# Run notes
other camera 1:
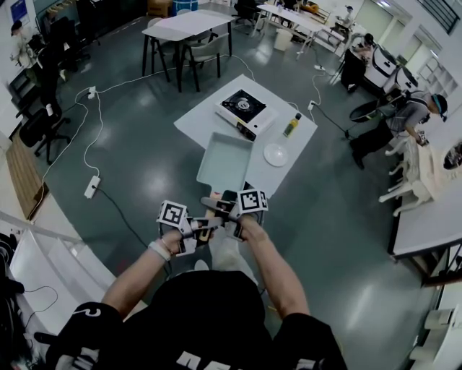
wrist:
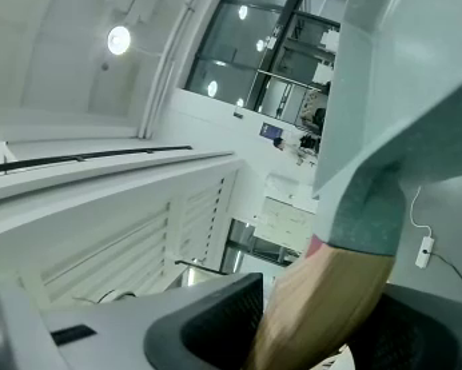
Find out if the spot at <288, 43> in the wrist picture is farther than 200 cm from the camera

yes

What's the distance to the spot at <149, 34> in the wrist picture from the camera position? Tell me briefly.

399 cm or so.

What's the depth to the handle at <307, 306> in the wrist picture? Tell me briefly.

The handle at <307, 306> in the wrist picture sits about 6 cm away.

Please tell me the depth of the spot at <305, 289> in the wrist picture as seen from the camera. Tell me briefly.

Somewhere near 6 cm.

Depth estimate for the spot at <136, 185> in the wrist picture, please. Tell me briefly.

Somewhere near 197 cm.

